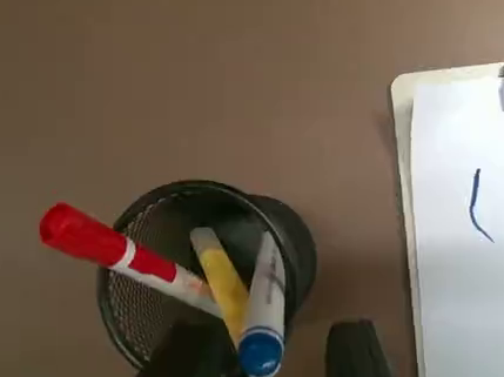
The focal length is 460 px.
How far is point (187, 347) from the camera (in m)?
0.121
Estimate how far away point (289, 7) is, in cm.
28.7
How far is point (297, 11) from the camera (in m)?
0.286
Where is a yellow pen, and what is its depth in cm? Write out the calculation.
Pixel: (228, 290)
Edges: (211, 289), (238, 278)
Span in pixels = sqrt((238 - 211)^2 + (289 - 278)^2) = 29 px
Actual span ≈ 1.4 cm
Distance = focal length * actual span / span in pixels = 460 * 1.4 / 29 = 22.2 cm
